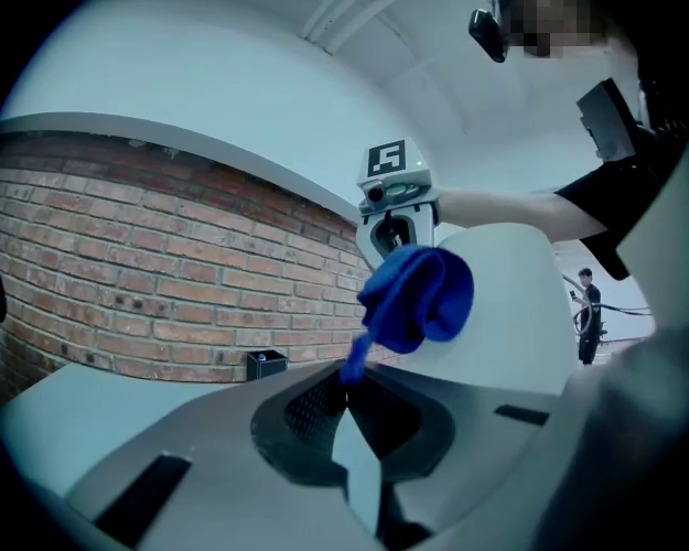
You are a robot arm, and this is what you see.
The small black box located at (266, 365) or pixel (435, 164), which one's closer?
The small black box located at (266, 365).

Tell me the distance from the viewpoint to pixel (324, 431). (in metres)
0.074 metres.

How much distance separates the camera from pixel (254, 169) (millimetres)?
442 millimetres.

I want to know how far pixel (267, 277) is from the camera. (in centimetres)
52.3 centimetres.

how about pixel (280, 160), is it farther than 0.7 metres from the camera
No.

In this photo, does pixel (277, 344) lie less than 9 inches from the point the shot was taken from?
No.

